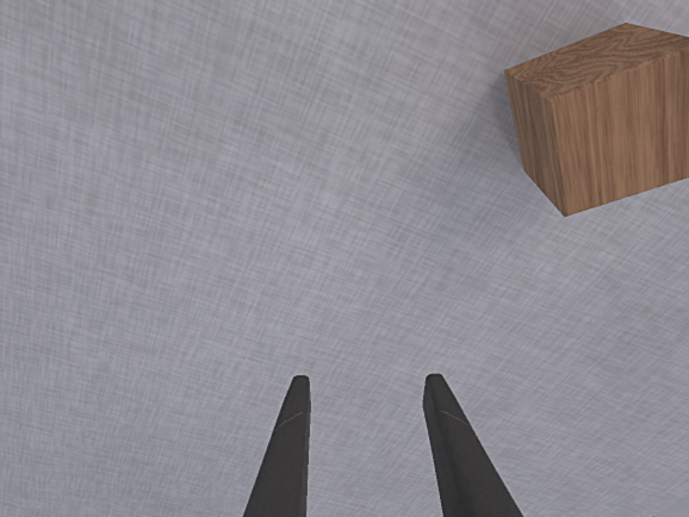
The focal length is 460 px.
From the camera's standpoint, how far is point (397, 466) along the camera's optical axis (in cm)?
30.7

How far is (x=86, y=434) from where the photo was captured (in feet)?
0.94

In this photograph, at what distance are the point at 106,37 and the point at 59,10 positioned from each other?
0.02 meters

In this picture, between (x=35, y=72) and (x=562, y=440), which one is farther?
(x=562, y=440)

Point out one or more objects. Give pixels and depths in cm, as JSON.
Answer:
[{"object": "cube", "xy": [609, 116], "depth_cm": 13.7}]

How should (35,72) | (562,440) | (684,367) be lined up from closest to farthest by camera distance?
(35,72)
(684,367)
(562,440)

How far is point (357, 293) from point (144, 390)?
139 mm

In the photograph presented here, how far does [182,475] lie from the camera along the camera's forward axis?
1.020 ft

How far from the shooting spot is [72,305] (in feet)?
0.75

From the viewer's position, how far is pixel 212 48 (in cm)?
16.3

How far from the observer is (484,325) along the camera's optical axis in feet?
0.79

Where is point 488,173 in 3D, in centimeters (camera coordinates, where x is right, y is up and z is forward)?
(6.0, 3.6, 19.2)

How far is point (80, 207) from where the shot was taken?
0.650 feet

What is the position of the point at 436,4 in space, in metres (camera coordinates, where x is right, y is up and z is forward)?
(0.032, 0.088, 0.157)

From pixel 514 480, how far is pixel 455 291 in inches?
6.84

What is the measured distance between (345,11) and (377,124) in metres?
0.04

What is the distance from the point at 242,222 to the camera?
20.3cm

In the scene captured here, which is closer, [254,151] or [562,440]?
[254,151]
